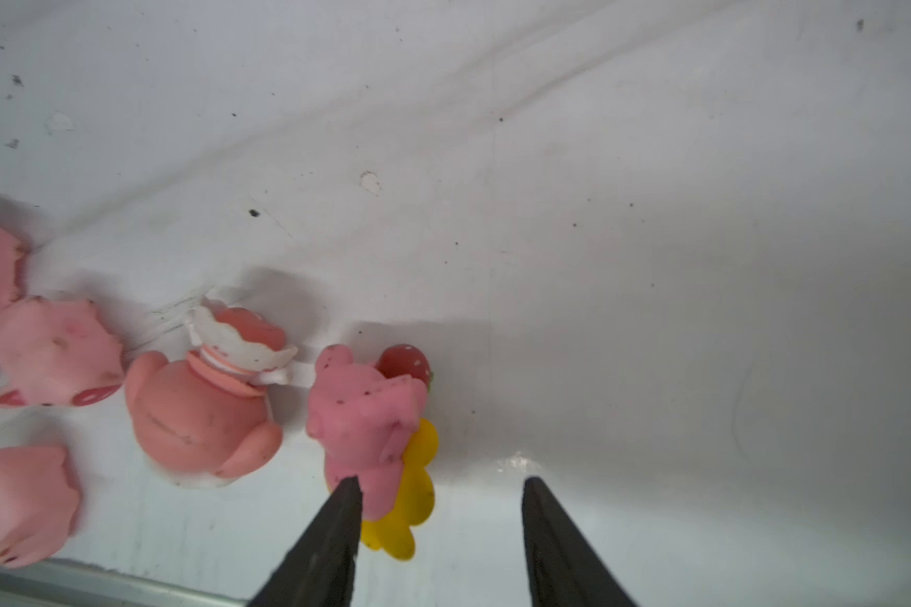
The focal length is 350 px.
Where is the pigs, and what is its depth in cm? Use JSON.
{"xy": [52, 353], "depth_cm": 12.4}
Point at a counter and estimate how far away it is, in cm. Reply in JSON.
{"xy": [656, 218], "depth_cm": 13.9}
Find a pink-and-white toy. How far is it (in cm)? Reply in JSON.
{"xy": [204, 413], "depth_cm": 11.7}
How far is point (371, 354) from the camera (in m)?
0.146
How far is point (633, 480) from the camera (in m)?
0.143
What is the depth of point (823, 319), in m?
0.137
